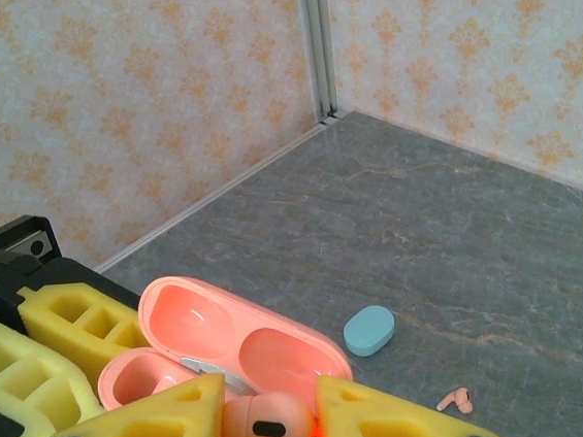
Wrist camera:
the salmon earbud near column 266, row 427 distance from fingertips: 0.012 meters
